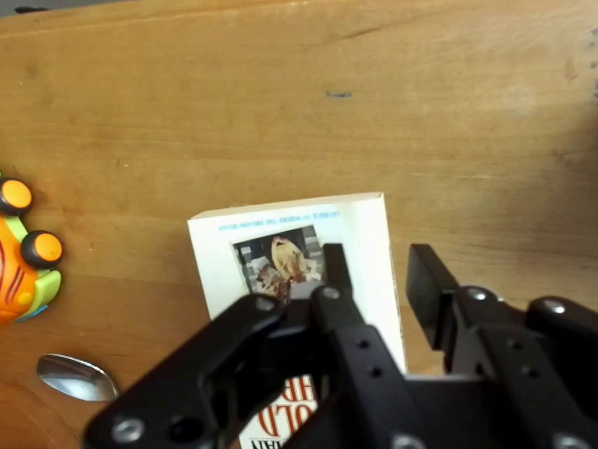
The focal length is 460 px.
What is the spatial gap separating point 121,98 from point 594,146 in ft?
0.904

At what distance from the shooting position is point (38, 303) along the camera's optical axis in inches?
13.19

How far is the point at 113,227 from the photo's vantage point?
328 millimetres

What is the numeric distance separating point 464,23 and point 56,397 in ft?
1.372

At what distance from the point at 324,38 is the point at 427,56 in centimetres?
5.7

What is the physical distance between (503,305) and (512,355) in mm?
33

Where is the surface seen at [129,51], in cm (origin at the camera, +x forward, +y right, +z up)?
(28.7, -10.7, 10.9)

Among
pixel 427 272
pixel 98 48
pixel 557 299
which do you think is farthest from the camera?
pixel 98 48

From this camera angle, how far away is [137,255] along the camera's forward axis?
0.329 m

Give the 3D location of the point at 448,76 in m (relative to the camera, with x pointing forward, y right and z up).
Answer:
(0.242, 0.078, 0.078)

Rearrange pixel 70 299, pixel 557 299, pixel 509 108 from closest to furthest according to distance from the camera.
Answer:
pixel 557 299 → pixel 509 108 → pixel 70 299

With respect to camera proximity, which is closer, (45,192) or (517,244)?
(517,244)

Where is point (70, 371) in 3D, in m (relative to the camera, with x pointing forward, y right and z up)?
(0.357, -0.180, -0.116)

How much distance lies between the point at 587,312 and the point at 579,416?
0.052 meters

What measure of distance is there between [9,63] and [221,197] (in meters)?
0.178

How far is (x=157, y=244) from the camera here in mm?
321

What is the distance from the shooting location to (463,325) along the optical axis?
4.54 inches

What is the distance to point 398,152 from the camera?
0.259m

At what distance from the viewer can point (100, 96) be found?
11.87 inches

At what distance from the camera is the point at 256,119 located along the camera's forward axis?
0.906 ft

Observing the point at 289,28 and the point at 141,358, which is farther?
the point at 141,358

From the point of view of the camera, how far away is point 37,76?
0.311 metres

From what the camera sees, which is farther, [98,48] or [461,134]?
[98,48]
